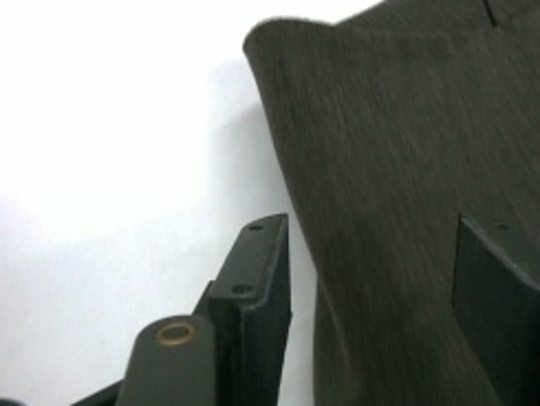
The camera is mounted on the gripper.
In the comparison between the surface at (455, 402) and the surface at (142, 84), the closer to the camera is the surface at (455, 402).
Measured point to point, the surface at (342, 287) and the surface at (84, 190) are 95mm apart.
The range from the camera to the surface at (60, 3) is 208mm.
As far as I can tell, the surface at (225, 250) is 167mm from the camera.
The surface at (455, 402) and the surface at (225, 250) sit about 89mm from each other.
The camera is separated from the surface at (84, 190) by 176mm.
